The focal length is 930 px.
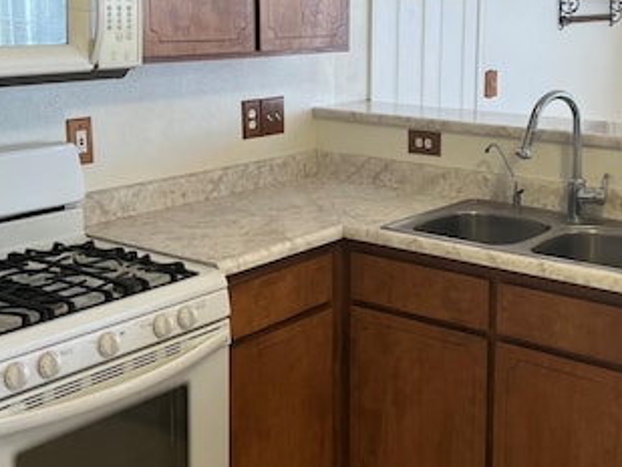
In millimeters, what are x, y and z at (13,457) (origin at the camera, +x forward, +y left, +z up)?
(1827, 551, -412)

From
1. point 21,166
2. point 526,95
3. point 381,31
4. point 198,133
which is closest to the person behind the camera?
point 21,166

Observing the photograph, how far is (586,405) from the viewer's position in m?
2.26

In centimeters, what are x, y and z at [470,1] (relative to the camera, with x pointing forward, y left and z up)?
(394, -69, 101)

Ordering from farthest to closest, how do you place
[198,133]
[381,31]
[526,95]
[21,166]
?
[526,95] → [381,31] → [198,133] → [21,166]

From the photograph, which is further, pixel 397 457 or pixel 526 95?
pixel 526 95

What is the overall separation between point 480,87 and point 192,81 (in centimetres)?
172

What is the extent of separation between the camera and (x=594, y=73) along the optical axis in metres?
5.09

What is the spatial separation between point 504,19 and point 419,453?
2331 millimetres

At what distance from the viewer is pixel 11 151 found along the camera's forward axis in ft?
7.61

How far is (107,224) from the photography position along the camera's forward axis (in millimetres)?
2640

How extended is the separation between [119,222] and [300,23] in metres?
0.79

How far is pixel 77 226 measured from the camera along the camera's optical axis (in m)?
2.48

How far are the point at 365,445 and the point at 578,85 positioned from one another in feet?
9.65

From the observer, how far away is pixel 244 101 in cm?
302

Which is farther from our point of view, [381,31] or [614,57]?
[614,57]

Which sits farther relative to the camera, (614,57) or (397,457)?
(614,57)

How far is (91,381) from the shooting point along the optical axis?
1917 millimetres

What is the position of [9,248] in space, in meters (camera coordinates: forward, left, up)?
(2.34, 0.73, -0.03)

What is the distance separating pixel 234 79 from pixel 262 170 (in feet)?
1.07

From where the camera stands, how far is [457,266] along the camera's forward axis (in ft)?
7.94

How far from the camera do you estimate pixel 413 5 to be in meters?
3.64

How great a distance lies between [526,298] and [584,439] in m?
0.36
